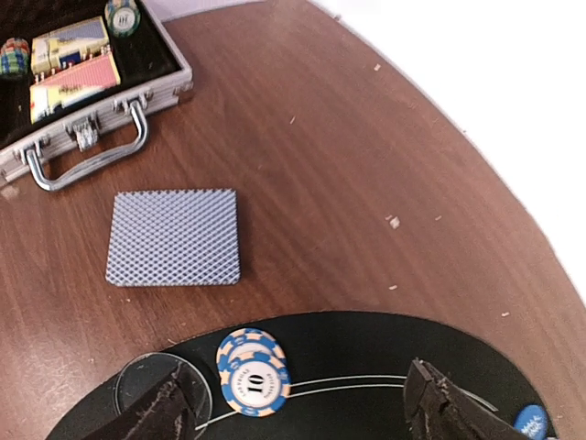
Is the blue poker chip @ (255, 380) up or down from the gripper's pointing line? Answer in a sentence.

For pointing at the blue poker chip @ (255, 380), the required vertical shift in the tool frame is down.

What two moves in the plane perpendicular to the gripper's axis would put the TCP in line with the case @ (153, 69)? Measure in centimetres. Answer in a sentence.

The sideways and vertical offset from the gripper's axis to the case @ (153, 69) is 13.3 cm left and 11.4 cm up.

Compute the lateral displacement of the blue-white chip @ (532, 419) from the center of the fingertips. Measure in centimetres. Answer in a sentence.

The TCP must translate sideways to align with the blue-white chip @ (532, 419), by 20.9 cm right.

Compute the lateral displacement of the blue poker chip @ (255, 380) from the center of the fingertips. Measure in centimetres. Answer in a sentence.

The TCP must translate sideways to align with the blue poker chip @ (255, 380), by 2.7 cm left.

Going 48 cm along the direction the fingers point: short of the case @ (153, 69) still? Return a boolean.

false

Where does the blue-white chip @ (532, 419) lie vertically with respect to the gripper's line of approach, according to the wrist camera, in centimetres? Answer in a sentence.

From the hand camera's perspective, the blue-white chip @ (532, 419) is offset from the gripper centerline by 15.1 cm down.

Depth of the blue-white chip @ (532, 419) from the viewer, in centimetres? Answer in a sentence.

The blue-white chip @ (532, 419) is at a depth of 18.1 cm.

